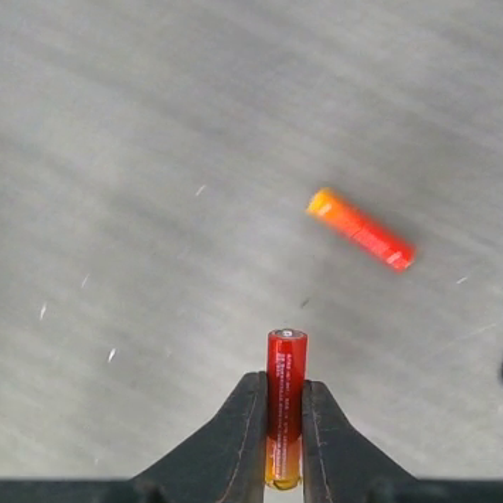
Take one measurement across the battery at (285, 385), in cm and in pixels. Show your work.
Real size ≈ 4.0 cm
Edge pixels: (280, 489), (288, 329)
Size in the image = √((288 − 280)² + (489 − 329)²) = 160 px
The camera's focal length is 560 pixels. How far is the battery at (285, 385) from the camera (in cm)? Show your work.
Distance = focal length × real size / size in the image = 560 × 4.0 / 160 = 14.0 cm
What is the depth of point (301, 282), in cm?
21.7
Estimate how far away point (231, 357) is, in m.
0.226
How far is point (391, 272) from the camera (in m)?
0.212
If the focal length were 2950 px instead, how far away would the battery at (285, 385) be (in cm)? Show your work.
Distance = focal length × real size / size in the image = 2950 × 4.0 / 160 = 73.8 cm
